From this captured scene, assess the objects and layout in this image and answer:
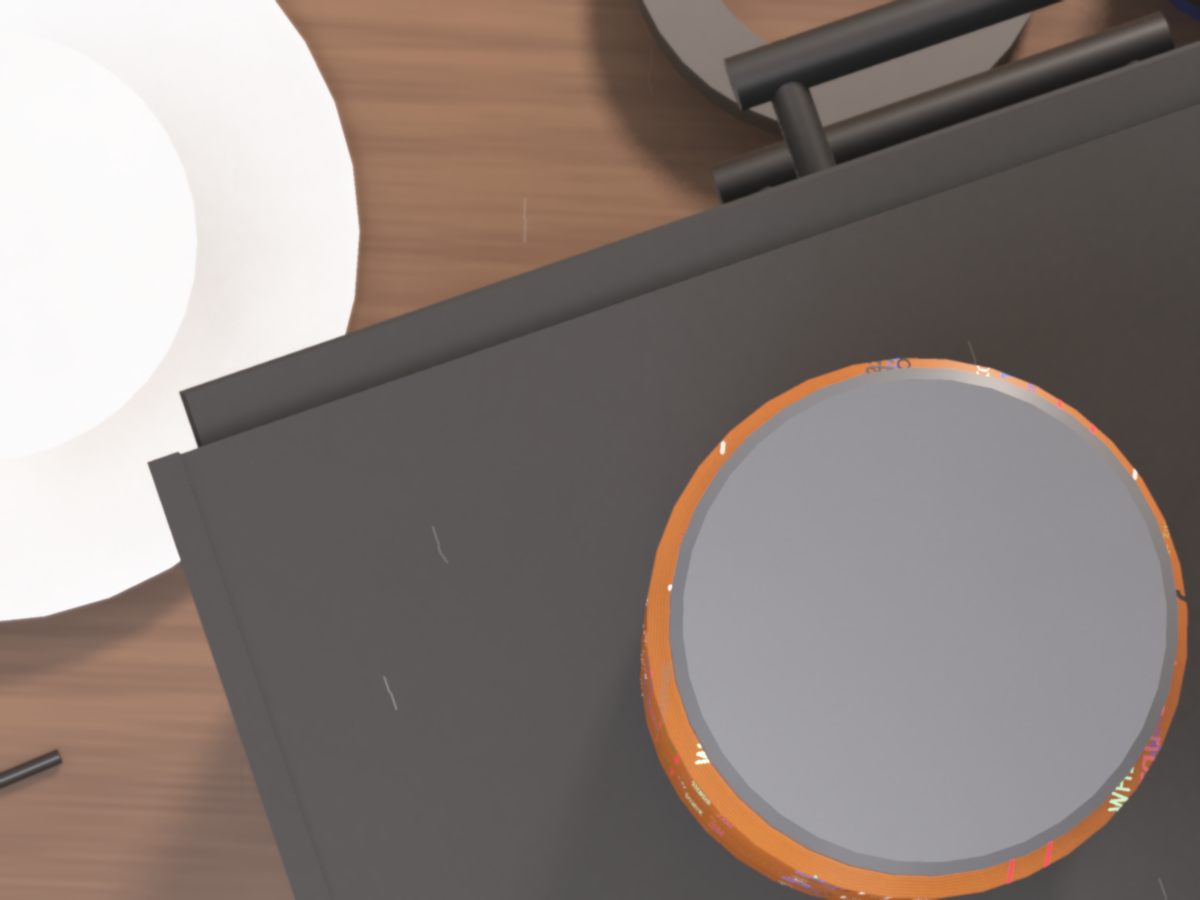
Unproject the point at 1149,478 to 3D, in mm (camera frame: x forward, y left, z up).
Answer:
(965, -100, -5)

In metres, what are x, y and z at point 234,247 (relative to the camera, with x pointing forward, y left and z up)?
(1.404, 0.096, 0.053)

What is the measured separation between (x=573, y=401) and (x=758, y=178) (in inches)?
9.05

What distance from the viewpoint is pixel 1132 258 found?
0.969 metres

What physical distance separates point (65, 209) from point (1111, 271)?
19.68 inches

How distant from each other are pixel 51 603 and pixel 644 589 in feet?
1.481

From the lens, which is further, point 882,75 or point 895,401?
point 882,75

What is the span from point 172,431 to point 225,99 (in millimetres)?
89

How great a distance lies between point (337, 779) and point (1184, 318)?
17.5 centimetres

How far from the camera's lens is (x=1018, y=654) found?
81.7 centimetres

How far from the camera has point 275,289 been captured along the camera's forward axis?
1.399 meters

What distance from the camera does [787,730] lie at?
0.816 meters

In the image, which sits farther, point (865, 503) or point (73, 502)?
point (73, 502)

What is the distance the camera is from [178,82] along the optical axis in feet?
4.619

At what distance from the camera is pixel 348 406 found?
96.6 cm

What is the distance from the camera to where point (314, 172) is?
1400 mm

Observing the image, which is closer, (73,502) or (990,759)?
(990,759)

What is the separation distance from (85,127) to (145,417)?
0.079m

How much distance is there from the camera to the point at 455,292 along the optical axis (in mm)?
1411

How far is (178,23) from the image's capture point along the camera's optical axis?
4.613ft

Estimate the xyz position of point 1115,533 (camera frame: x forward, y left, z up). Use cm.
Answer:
(81.9, -7.9, -1.3)
